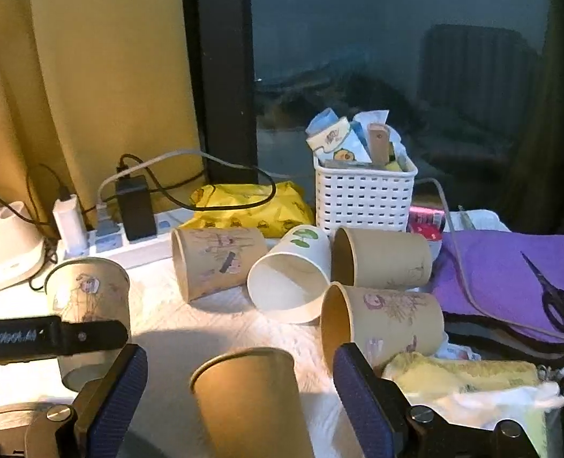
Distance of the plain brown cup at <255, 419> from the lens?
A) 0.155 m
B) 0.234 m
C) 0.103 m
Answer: A
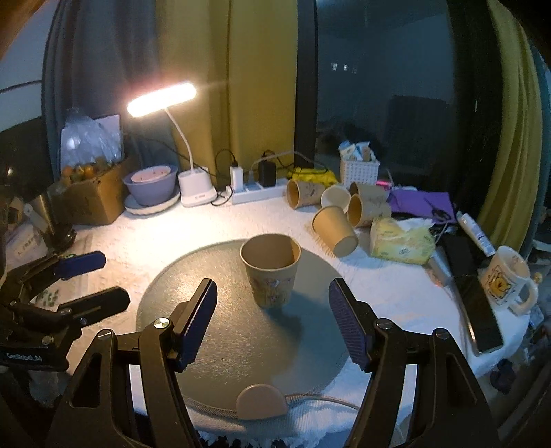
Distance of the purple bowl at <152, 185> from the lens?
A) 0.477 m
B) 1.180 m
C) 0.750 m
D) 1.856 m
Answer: A
